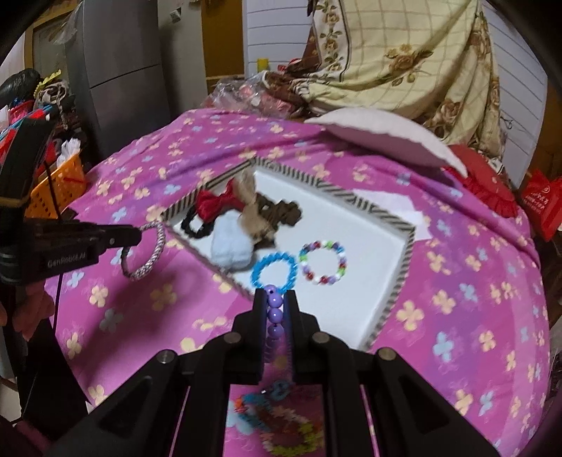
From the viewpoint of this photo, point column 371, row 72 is 24 in away.
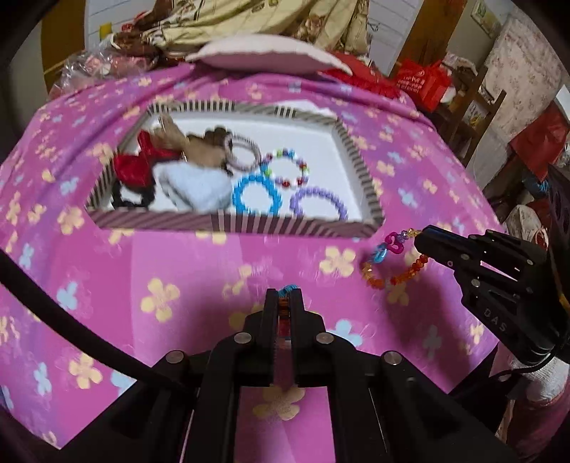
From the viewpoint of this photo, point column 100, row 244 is 7 in away.
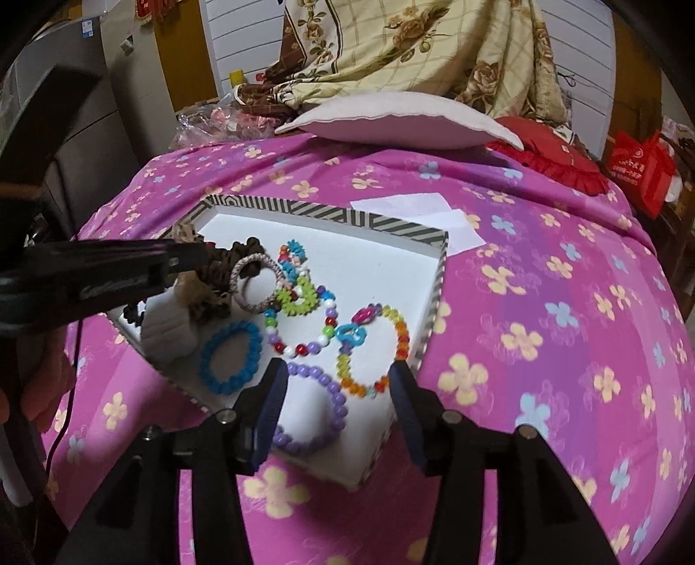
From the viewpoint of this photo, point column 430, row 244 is 10 in away.
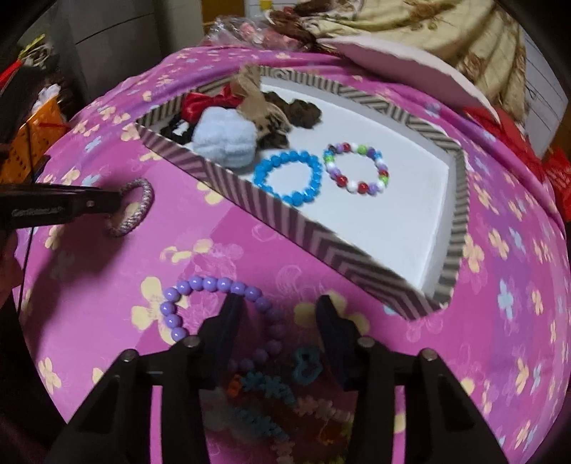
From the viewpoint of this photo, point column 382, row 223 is 6 in away.
